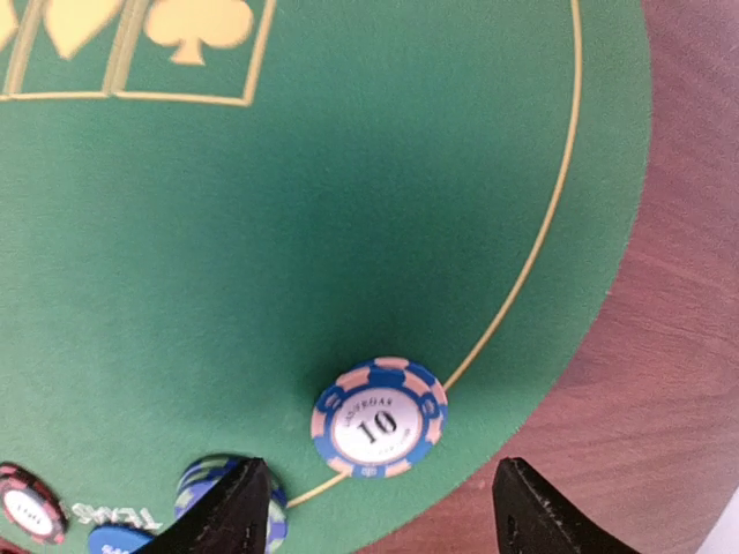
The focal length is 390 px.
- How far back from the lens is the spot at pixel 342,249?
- Roughly 10.8 cm.
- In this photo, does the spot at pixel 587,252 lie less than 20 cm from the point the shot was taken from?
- yes
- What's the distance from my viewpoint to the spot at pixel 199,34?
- It's 9.1 cm away.
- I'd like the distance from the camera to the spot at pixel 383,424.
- It's 11.3 cm away.
